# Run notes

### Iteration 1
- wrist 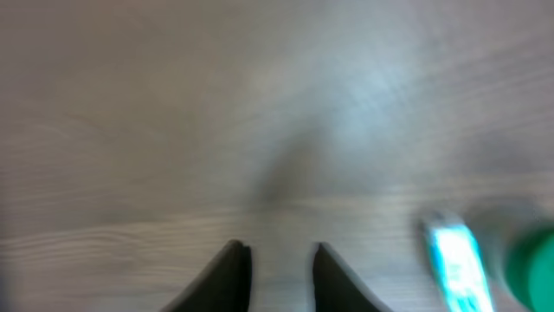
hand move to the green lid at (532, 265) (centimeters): right by 15; down by 6; forward by 5
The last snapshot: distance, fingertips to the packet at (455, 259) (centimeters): 18

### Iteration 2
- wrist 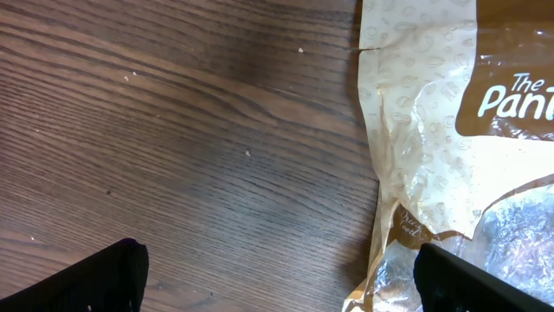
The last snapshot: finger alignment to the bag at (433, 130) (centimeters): right by 7; up by 3
